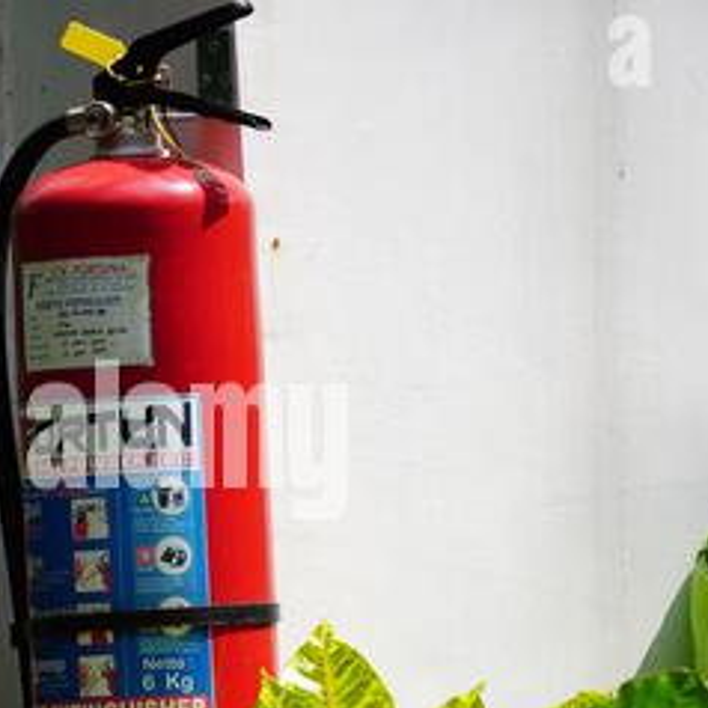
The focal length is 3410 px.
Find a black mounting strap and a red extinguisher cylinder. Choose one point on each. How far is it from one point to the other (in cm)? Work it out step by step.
Black mounting strap: pixel (150, 620), depth ≈ 212.7 cm
Red extinguisher cylinder: pixel (165, 528), depth ≈ 212.5 cm
Offset across the image ≈ 5.8 cm
Depth offset = 212.7 - 212.5 = 0.2 cm
Distance = √(offset across the image² + depth offset²) = √(5.8² + 0.2²) = 5.8 cm
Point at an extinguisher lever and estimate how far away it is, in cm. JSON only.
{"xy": [209, 108], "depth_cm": 216.6}
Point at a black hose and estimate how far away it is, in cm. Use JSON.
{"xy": [4, 391], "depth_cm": 219.8}
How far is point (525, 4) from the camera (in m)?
2.240
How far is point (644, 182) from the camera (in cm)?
227.5
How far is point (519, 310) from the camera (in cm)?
224.2
